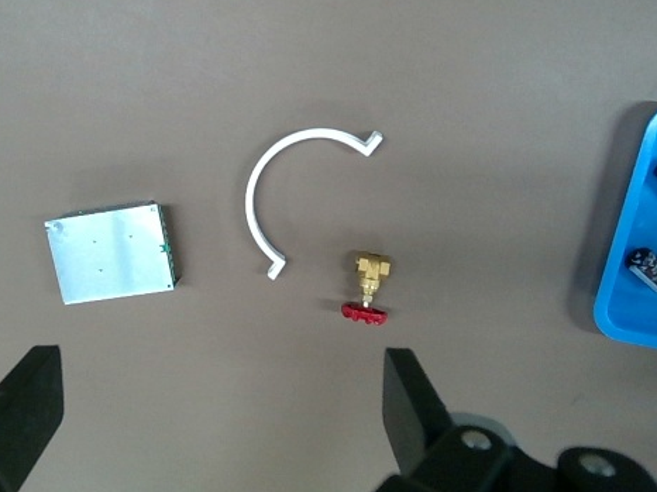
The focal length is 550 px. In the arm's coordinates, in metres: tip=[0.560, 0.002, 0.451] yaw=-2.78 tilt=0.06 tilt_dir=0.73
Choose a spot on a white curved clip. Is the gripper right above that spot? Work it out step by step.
White curved clip: pixel (367, 147)
Going straight down, the gripper lands at: (272, 181)
Gap right in the image ≈ 0.102 m
Gap up in the image ≈ 0.038 m
Image right, in the arm's axes = (cos(yaw), sin(yaw)) = (cos(-2.78), sin(-2.78)) = (-0.935, -0.354)
Image up, in the arm's axes = (-sin(yaw), cos(yaw)) = (0.354, -0.935)
Move = gap right · image right + gap up · image up = 0.102 · (-0.935, -0.354) + 0.038 · (0.354, -0.935) = (-0.082, -0.072) m
Goal = tip + move = (0.560, 0.002) + (-0.082, -0.072) = (0.478, -0.070) m
Length of the move = √((-0.082)² + (-0.072)²) = 0.109 m
Lined up (within 0.02 m)? 0.109 ≥ 0.02, so no
